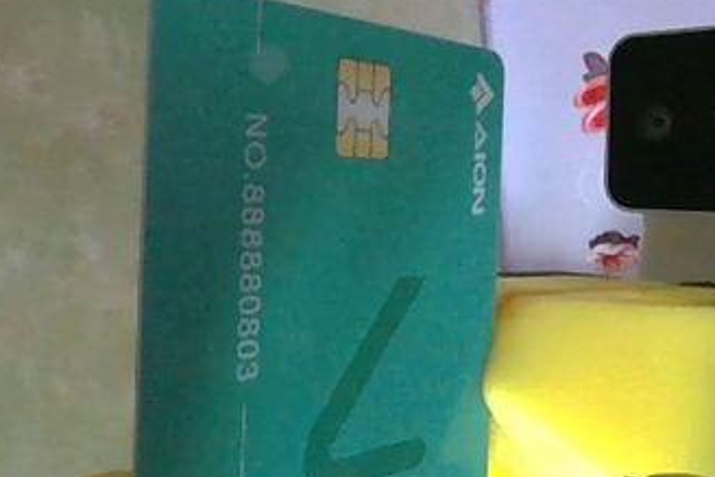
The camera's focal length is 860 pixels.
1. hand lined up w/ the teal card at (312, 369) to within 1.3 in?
yes
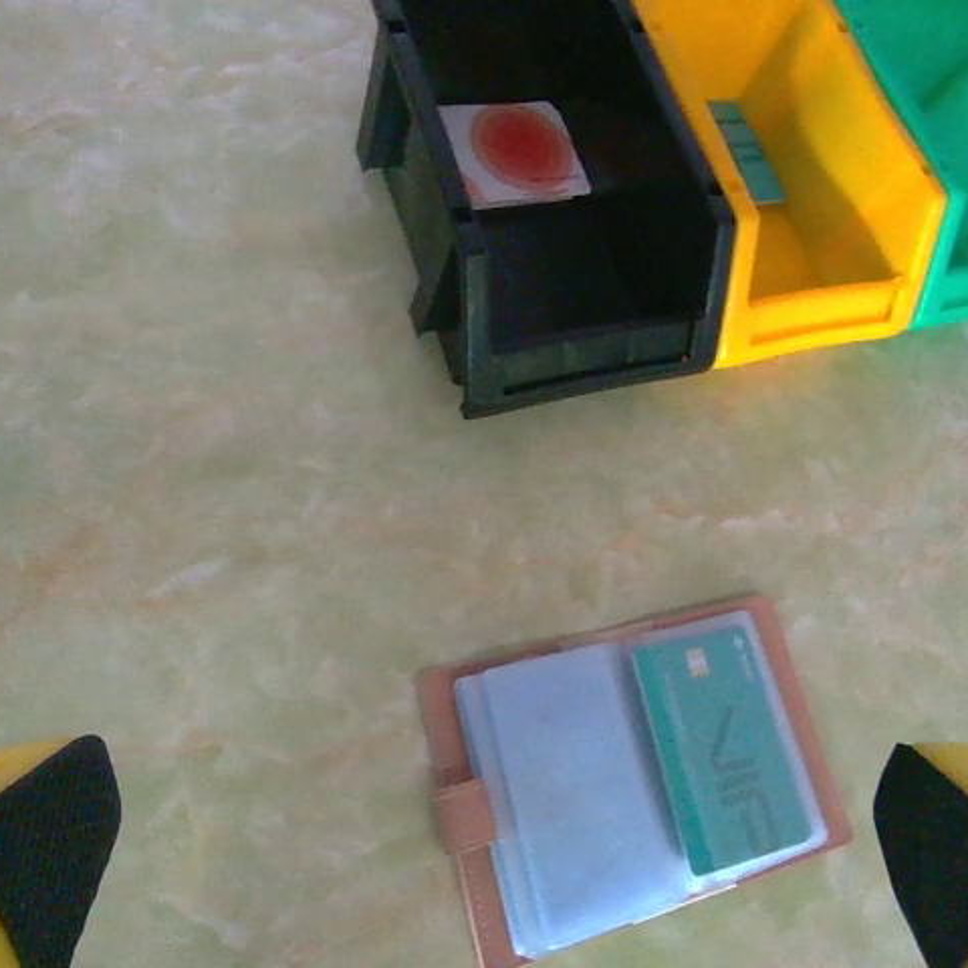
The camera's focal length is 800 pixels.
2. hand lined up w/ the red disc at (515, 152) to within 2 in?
yes
